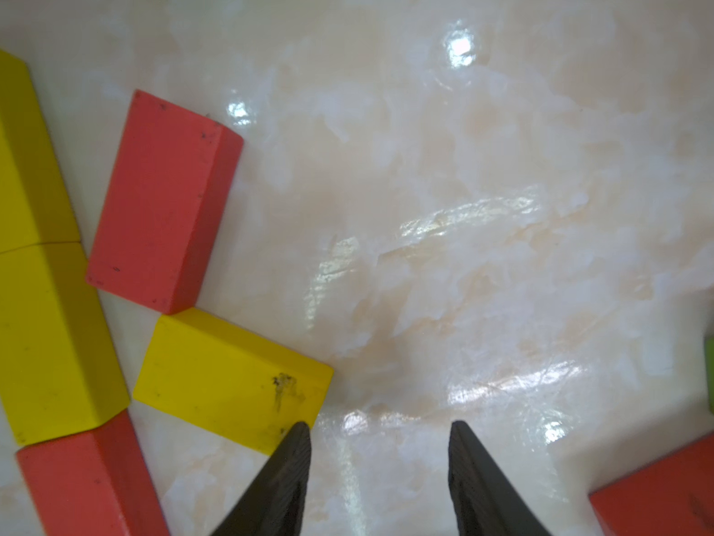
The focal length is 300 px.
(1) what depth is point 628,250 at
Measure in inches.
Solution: About 4 inches.
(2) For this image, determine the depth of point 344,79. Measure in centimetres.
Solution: Point 344,79 sits about 11 centimetres away.
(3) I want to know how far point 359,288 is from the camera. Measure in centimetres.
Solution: Approximately 11 centimetres.
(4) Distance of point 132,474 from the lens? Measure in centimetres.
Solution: Roughly 12 centimetres.
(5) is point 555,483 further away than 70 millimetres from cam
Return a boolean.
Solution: true
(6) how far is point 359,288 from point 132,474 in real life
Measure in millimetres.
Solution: The distance is about 108 millimetres.
